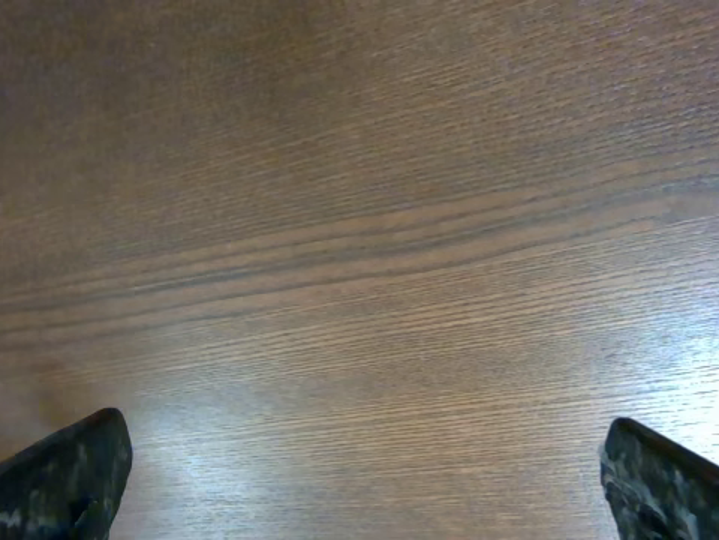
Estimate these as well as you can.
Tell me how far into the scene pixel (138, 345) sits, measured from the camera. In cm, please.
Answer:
26.6
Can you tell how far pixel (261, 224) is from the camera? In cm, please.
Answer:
23.1
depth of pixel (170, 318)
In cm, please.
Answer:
25.7
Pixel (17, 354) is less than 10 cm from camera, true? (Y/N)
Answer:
N
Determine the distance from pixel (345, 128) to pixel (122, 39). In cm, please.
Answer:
11.4
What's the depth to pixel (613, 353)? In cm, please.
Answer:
20.8
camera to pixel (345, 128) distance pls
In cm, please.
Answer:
21.1
